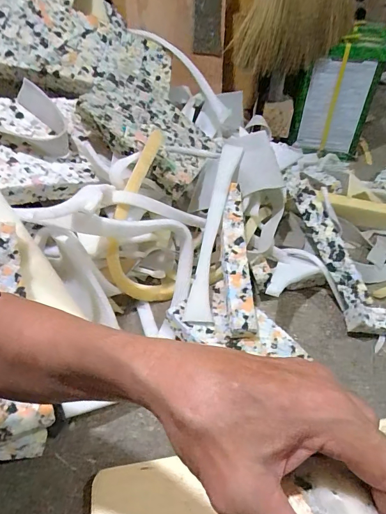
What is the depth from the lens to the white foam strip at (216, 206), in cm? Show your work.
Opposite edges: (229, 143), (197, 323)
Physical span parallel to the image plane ≈ 35.4 cm
Span in pixels = sqrt((229 - 197)^2 + (323 - 143)^2) = 183 px
Focal length ≈ 360 px
Distance from the camera = focal length * physical span / span in pixels = 360 * 35.4 / 183 = 69.6 cm
